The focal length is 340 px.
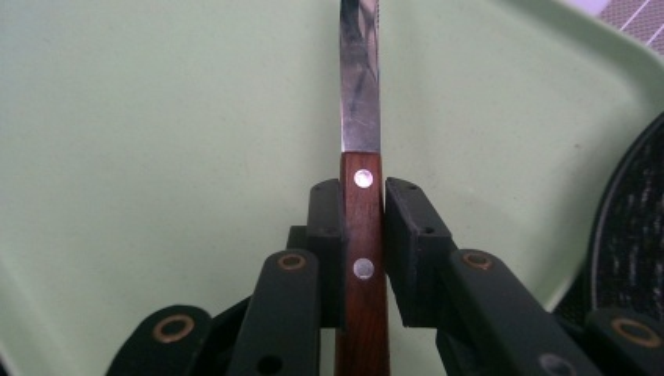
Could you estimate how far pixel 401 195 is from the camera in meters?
0.091

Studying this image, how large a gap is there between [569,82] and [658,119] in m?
0.040

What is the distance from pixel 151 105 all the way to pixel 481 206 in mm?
164

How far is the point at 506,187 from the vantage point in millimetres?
143

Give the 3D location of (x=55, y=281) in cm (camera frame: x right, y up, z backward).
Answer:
(-12.2, -4.1, -14.9)

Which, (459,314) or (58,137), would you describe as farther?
(58,137)

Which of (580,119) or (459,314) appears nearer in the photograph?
(459,314)

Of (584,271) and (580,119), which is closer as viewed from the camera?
(584,271)

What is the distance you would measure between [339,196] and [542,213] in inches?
3.81

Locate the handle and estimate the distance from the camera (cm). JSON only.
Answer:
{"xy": [360, 259], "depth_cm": 9.0}

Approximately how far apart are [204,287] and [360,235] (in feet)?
0.281

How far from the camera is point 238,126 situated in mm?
163

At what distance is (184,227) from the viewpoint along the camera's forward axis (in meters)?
0.151

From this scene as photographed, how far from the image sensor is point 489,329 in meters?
0.052

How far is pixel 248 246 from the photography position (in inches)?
5.77

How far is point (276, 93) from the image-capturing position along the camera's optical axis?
0.167m

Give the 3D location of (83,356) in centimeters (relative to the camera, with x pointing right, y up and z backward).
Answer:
(-10.2, -6.9, -13.9)

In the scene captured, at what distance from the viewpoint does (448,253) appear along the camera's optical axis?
7.4cm

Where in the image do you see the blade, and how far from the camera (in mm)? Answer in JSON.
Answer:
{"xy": [360, 77], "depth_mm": 102}
